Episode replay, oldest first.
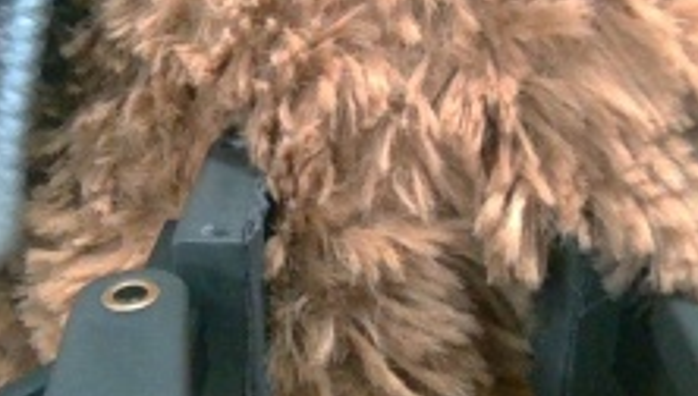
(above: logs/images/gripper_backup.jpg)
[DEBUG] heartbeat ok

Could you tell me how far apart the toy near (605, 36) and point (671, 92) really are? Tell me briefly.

Best guess: 0.009 m.

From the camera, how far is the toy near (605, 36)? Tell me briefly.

Somewhere near 0.074 m.

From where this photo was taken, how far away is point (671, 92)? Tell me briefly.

Around 0.072 m.

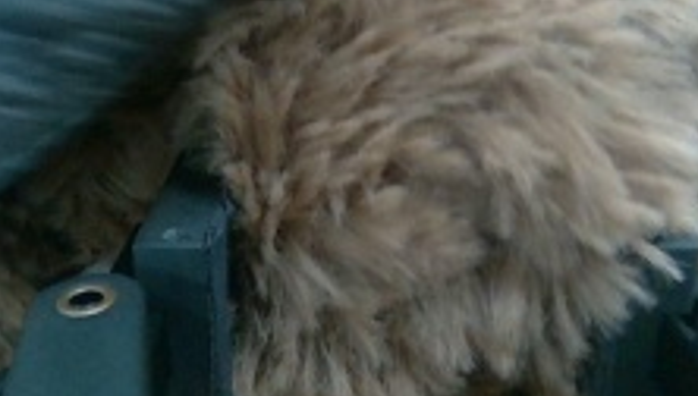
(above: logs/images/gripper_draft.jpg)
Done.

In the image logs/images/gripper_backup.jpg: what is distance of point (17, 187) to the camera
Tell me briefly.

Looks like 0.105 m.

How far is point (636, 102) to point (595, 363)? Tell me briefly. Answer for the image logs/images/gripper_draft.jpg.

About 0.029 m.

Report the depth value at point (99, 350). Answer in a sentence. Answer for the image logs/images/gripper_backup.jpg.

Its depth is about 0.062 m.

